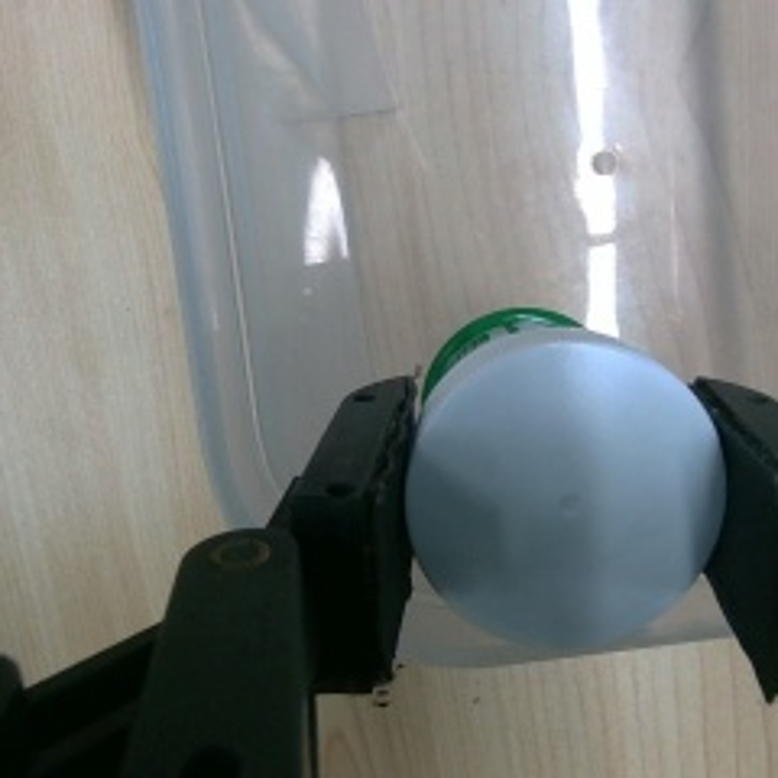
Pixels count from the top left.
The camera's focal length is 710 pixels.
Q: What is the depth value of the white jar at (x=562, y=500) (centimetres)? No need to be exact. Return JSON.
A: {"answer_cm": 9}
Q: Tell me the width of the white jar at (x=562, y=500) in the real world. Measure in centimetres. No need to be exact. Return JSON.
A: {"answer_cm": 4}
